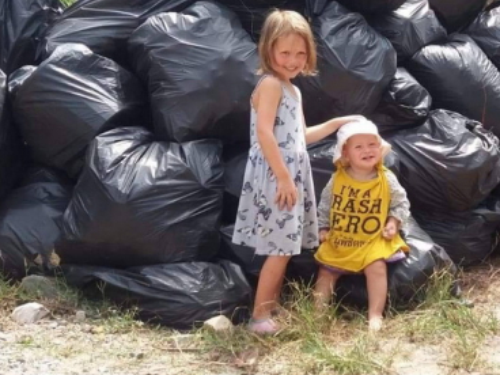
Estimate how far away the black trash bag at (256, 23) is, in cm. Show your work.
Edges: (229, 9), (302, 6)
Physical size ≈ 29.9 cm
Apparent size = sqrt((302 - 229)^2 + (9 - 6)^2) = 73 px
Focal length ≈ 910 px
Depth = focal length * physical size / apparent size = 910 * 29.9 / 73 = 372.7 cm
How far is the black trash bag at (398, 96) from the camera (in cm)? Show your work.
Edges: (414, 77), (382, 133)
Physical size ≈ 25.9 cm
Apparent size = sqrt((414 - 382)^2 + (133 - 77)^2) = 64 px
Depth = focal length * physical size / apparent size = 910 * 25.9 / 64 = 368.3 cm
